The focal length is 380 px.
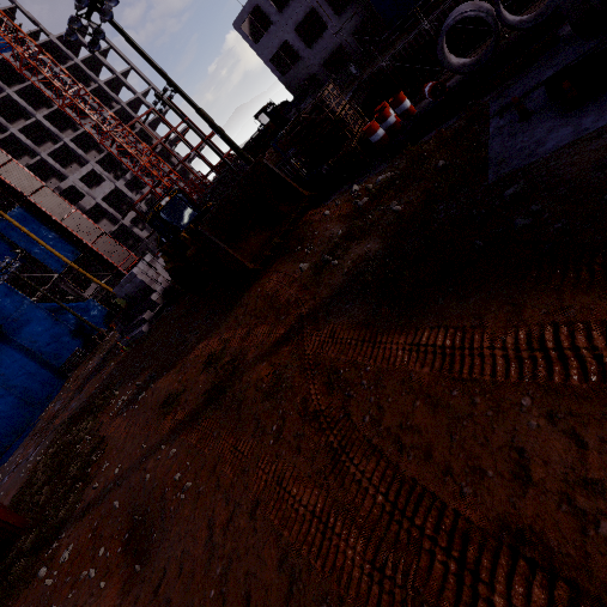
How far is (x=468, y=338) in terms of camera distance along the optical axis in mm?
4896

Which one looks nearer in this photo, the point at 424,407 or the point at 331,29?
the point at 424,407

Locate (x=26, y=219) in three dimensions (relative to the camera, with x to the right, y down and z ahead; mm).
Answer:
(-31174, -9503, 42657)

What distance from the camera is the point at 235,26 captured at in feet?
121

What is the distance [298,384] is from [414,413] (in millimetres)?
2743

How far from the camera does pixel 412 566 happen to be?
3.69 m

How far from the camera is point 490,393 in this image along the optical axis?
423cm

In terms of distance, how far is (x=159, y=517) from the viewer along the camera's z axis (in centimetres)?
774

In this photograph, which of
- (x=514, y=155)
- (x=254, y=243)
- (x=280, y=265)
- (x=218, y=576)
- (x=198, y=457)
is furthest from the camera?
(x=254, y=243)

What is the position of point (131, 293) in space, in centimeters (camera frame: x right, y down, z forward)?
(-1181, -70, 2624)

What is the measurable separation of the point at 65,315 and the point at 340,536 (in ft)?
153

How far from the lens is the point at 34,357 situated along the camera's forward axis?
1569 inches

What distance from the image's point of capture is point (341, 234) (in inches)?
390

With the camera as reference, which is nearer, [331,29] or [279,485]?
[279,485]

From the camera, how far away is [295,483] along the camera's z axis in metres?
5.50

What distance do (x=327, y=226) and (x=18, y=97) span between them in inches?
2221

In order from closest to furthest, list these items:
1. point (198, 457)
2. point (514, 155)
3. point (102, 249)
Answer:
point (514, 155), point (198, 457), point (102, 249)

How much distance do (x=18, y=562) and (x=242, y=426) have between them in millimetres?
9425

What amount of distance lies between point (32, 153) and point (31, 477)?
159 ft

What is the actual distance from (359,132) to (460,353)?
11255 mm

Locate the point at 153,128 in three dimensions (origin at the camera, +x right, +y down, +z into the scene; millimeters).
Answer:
(-26473, -30945, 65822)

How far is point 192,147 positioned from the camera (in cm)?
5872

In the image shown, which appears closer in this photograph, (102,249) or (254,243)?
(254,243)
